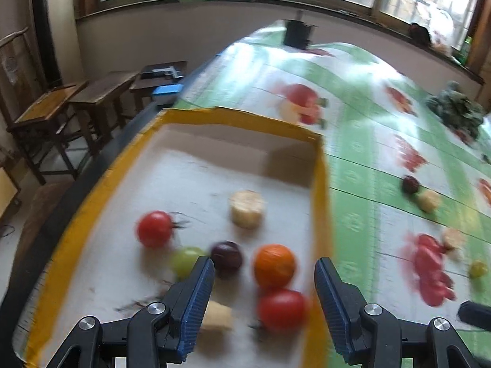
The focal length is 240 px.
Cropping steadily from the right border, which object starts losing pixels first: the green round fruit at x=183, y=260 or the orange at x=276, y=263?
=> the orange
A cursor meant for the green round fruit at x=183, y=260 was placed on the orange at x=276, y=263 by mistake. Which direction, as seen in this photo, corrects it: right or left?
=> left
